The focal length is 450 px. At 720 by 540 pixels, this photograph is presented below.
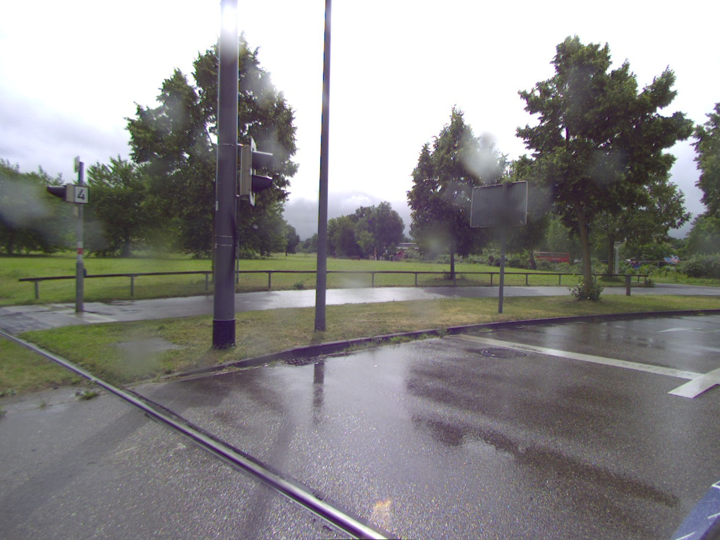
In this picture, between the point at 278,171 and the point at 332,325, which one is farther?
the point at 278,171

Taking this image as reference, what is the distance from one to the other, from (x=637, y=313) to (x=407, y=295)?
22.9 ft

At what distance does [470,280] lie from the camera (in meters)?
23.2

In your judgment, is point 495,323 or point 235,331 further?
point 495,323

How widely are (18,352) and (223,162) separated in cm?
397

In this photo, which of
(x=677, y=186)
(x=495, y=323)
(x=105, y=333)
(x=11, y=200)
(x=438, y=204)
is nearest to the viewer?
(x=105, y=333)

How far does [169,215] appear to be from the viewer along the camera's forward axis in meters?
17.9

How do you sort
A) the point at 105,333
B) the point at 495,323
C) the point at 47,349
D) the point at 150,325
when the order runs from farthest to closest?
the point at 495,323, the point at 150,325, the point at 105,333, the point at 47,349

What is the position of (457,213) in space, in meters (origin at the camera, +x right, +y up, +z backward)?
(4.85, 2.67, -22.00)

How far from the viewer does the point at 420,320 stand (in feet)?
32.2

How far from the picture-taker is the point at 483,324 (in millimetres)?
9749

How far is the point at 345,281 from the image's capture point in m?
20.6

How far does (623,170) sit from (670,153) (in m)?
1.47

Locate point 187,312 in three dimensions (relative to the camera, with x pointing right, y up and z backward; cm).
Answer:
(-416, -100, -1089)

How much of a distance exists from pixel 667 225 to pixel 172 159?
2475 cm

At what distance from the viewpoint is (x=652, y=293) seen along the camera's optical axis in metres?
20.1

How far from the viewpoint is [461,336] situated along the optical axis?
8657 millimetres

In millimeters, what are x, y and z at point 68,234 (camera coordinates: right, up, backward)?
(-28251, 3336, -43738)

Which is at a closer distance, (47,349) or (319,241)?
(47,349)

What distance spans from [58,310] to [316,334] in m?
7.13

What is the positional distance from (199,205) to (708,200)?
2120 cm

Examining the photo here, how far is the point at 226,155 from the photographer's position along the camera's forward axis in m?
6.86

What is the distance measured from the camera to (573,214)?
1856cm
